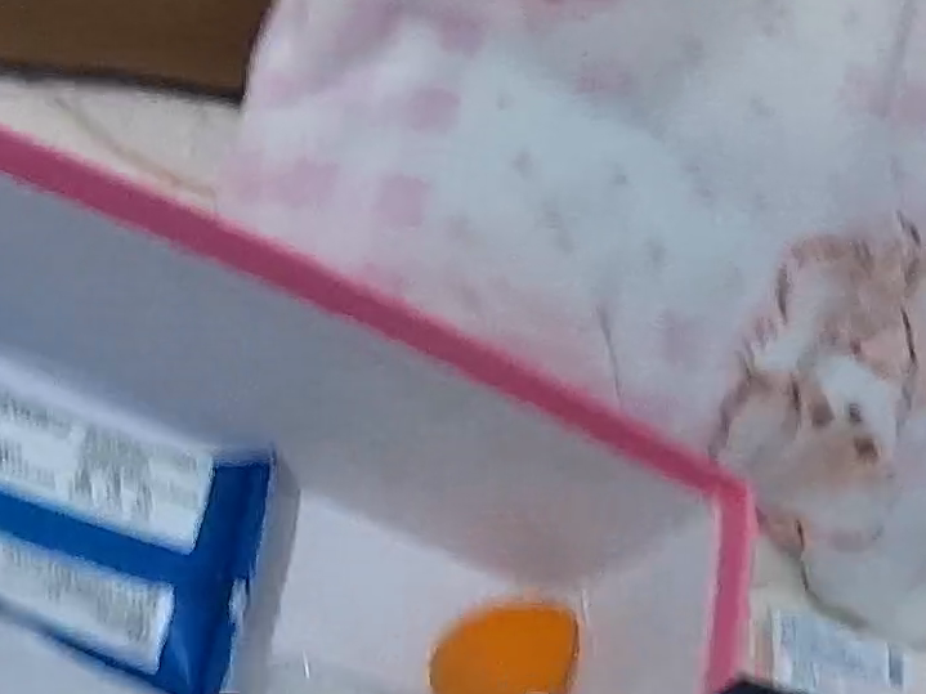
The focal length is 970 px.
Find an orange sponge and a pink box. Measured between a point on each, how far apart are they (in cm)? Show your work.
Orange sponge: at (505, 652), depth ≈ 28.2 cm
Pink box: at (233, 251), depth ≈ 21.7 cm
Gap in the image plane ≈ 12.6 cm
Depth gap = 28.2 - 21.7 = 6.5 cm
Distance = √(gap in the image plane² + depth gap²) = √(12.6² + 6.5²) = 14.2 cm
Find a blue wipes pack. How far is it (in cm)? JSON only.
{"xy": [56, 498], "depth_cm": 25.9}
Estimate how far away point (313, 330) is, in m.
0.23
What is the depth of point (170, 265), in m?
0.23
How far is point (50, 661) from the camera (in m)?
0.26
